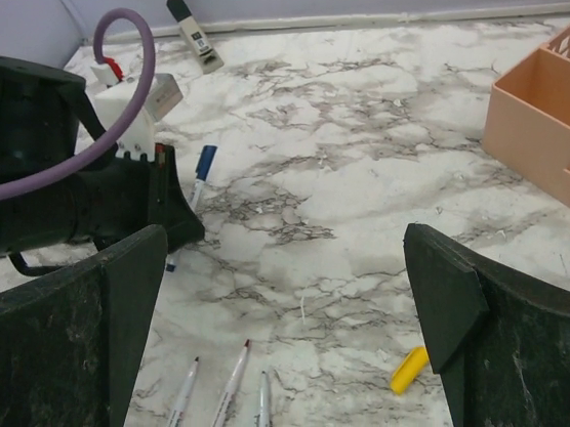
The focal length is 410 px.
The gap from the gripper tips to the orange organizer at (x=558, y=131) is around 0.271 meters.
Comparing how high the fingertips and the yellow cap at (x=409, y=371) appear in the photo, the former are higher.
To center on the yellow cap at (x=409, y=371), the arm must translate right.
